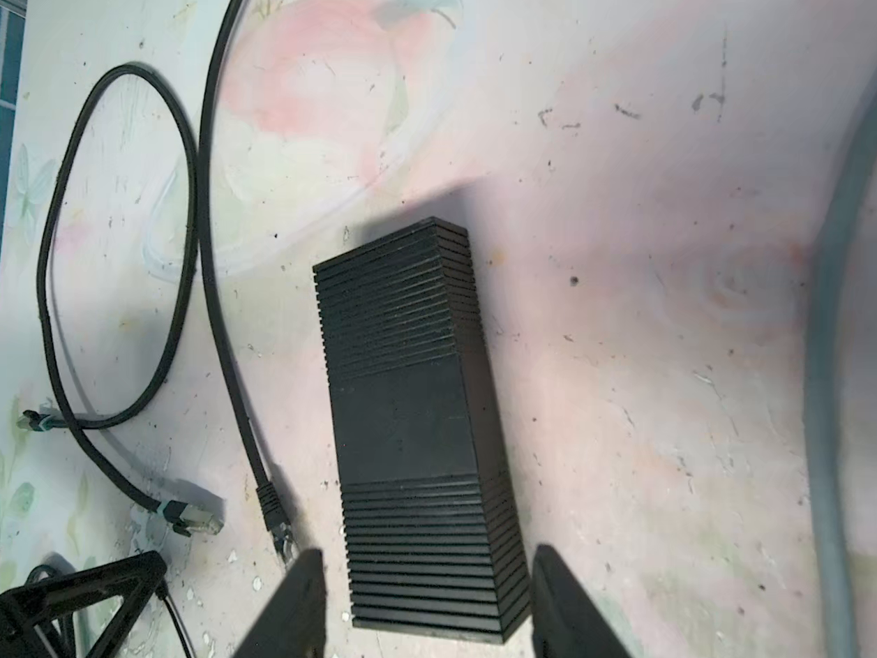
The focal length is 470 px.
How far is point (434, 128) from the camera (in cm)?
21.6
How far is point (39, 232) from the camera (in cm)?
45.6
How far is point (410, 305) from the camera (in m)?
0.18
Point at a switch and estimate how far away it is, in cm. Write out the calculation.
Location: (414, 416)
Endpoints: (334, 444), (502, 427)
Span in pixels = sqrt((502 - 334)^2 + (444 - 427)^2) = 169 px
Actual span ≈ 6.9 cm
Depth = focal length * actual span / span in pixels = 470 * 6.9 / 169 = 19.2 cm
